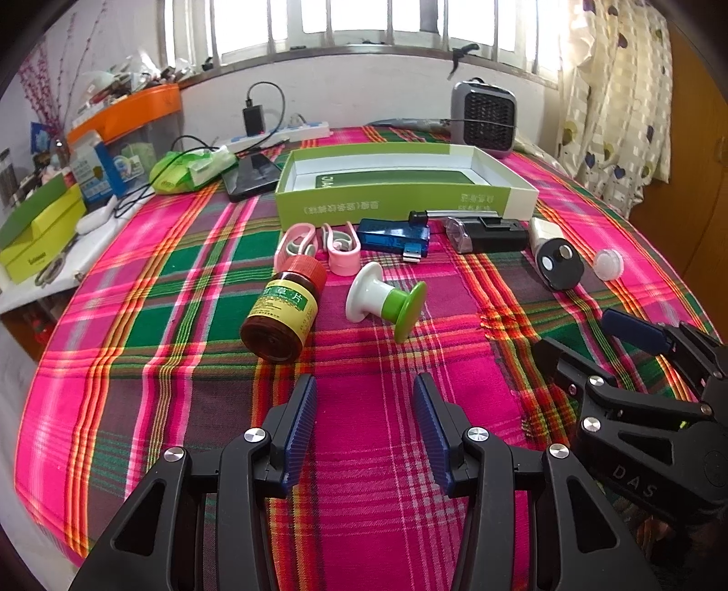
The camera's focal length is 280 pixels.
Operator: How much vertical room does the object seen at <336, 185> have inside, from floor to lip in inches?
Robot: 1.3 inches
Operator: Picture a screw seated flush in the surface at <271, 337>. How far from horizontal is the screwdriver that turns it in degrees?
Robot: 4°
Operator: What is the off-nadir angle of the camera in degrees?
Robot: 46°
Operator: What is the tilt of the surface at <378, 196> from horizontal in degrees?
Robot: 89°
